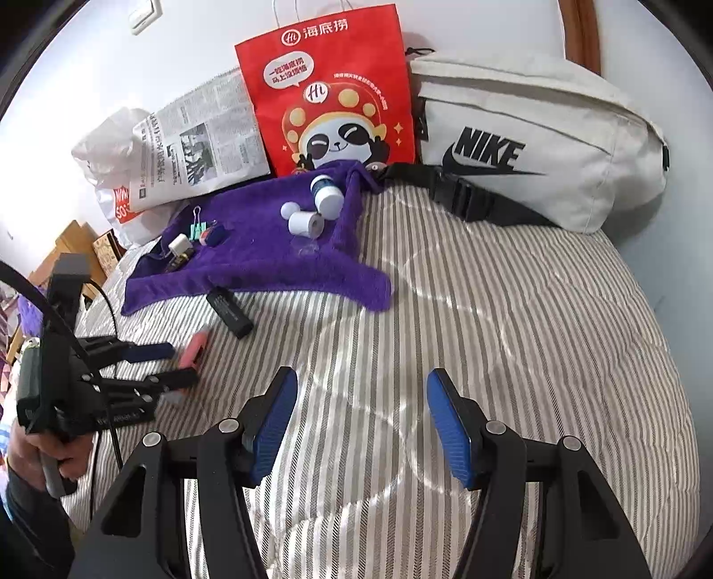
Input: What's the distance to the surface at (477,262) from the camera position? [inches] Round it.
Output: 10 in
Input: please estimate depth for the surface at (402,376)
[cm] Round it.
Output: 18 cm
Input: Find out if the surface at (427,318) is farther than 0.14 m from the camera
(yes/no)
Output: yes
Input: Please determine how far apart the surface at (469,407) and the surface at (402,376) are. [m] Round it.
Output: 0.10 m
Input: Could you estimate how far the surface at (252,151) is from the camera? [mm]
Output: 359 mm
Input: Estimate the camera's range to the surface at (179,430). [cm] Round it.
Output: 18 cm
